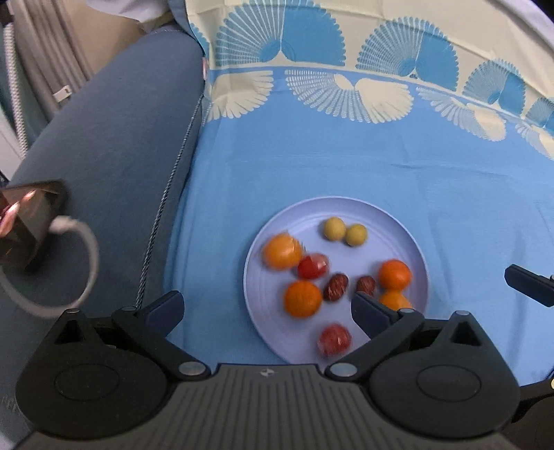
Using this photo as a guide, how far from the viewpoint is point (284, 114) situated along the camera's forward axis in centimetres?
43.1

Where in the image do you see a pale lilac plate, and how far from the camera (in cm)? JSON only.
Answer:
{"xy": [277, 228], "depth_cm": 28.7}

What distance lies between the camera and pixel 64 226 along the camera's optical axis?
5.30 inches

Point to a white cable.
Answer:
[91,249]

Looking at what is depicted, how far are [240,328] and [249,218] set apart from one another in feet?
0.44

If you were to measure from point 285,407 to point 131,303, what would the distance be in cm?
21.5

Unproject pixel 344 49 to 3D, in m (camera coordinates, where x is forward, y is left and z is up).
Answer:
(0.418, -0.153, 0.374)

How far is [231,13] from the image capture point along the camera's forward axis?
35.5 cm

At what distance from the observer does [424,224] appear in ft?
0.99

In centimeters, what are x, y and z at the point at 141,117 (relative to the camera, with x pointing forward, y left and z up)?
(25.8, 15.4, 13.5)

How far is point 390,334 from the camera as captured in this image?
2.95 inches

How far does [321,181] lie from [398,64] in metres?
0.38

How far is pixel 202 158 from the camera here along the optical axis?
368mm

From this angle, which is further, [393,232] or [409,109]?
[409,109]

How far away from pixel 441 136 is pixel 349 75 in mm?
230

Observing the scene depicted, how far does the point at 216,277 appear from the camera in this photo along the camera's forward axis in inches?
10.90

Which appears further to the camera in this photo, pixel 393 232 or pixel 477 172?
pixel 477 172

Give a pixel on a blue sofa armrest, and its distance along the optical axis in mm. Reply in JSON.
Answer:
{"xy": [114, 145], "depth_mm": 219}

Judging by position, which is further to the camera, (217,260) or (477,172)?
(477,172)

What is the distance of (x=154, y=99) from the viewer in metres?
0.28
